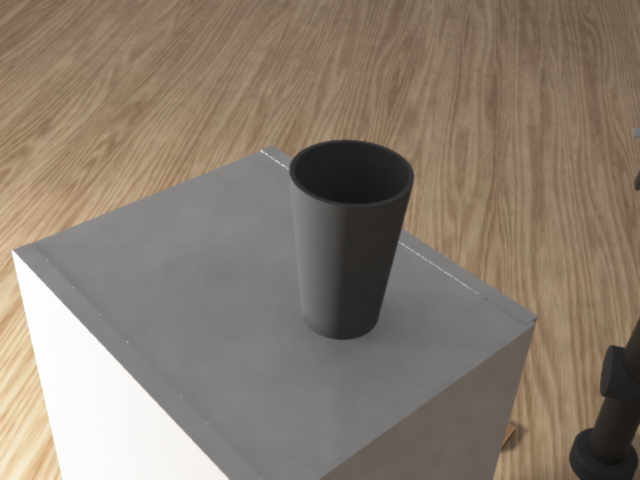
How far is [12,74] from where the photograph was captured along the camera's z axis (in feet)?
6.694

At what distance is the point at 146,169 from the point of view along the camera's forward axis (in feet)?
5.671

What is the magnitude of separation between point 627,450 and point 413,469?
0.706 meters

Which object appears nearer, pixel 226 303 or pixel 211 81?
pixel 226 303

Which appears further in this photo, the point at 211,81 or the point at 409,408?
the point at 211,81

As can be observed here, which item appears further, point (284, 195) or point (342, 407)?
point (284, 195)

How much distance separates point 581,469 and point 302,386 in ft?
2.548

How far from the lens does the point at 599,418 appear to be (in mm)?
1112

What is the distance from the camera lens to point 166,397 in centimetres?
48.2

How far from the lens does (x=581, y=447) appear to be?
1.153 m

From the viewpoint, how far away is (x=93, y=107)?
1928mm

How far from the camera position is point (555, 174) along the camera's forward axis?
5.871 feet

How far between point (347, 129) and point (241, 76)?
0.358m

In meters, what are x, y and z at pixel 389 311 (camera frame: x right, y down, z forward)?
(0.046, 0.047, 0.552)

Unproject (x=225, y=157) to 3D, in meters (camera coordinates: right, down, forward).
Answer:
(-0.202, -0.176, 1.781)

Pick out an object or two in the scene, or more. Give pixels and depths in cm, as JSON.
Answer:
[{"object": "cup", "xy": [346, 234], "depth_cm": 46.7}]

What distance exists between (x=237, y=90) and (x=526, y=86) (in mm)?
734

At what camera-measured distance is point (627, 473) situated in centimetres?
112.3
